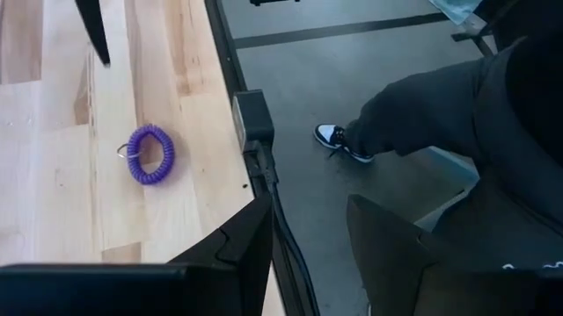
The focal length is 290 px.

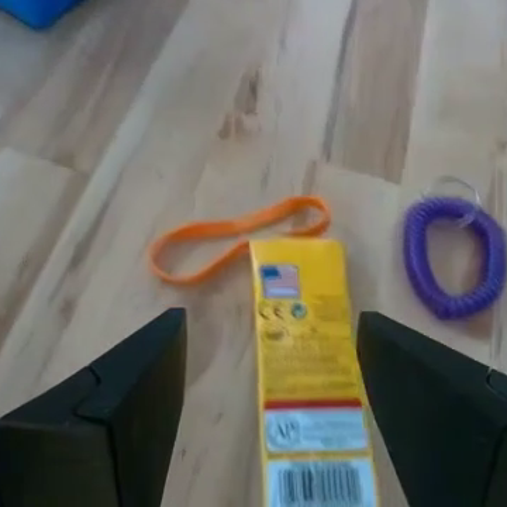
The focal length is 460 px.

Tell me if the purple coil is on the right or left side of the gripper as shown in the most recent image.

Right

